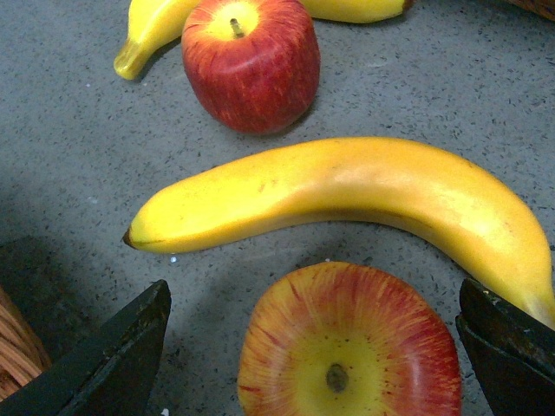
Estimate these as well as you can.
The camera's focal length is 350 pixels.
Should a person facing the camera turn left to look at the ribbed wicker basket @ [23, 357]?
Answer: no
If the apple @ [251, 52] were moved to the other side of the banana @ [413, 186], which way would it travel in the picture, right or left?
Answer: right
If the arm slides the banana @ [413, 186] to the right in the image, does that move it away from or toward the apple @ [251, 52]?
Answer: away from
Drag the ribbed wicker basket @ [23, 357] horizontally toward the nearest side edge of the frame. Which of its sides is at the front, right or left?
Answer: left
